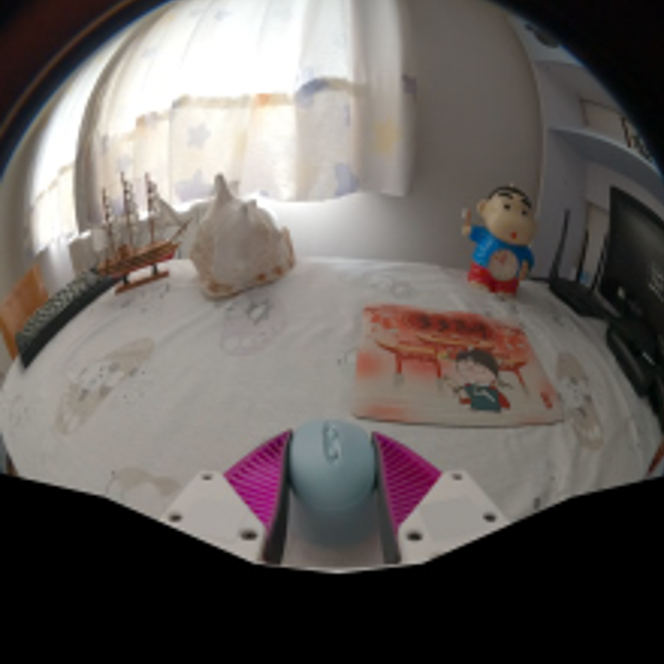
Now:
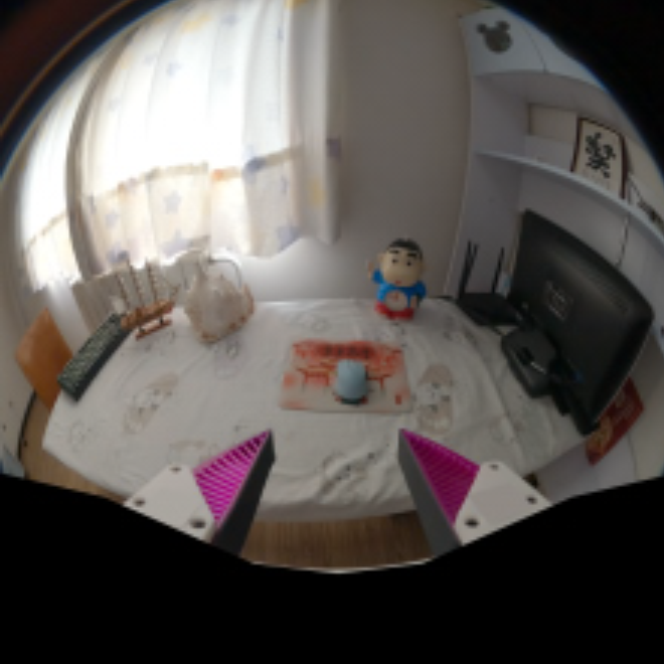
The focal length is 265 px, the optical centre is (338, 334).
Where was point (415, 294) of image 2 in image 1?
[525, 259]
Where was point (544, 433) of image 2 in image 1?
[651, 436]
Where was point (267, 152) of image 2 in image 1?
[330, 74]
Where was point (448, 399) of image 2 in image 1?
[590, 400]
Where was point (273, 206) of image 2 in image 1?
[333, 136]
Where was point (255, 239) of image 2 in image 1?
[302, 179]
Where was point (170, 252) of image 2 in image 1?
[186, 196]
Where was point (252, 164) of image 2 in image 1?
[309, 86]
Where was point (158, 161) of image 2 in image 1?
[189, 90]
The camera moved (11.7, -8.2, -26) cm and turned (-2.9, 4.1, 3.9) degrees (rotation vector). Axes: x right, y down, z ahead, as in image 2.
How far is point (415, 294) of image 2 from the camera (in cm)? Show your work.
In image 1: (525, 259)
Lens distortion: too large to triangulate
Depth ≈ 67.1 cm
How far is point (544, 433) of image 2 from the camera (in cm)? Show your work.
In image 1: (651, 436)
Lens distortion: too large to triangulate
Depth ≈ 42.9 cm
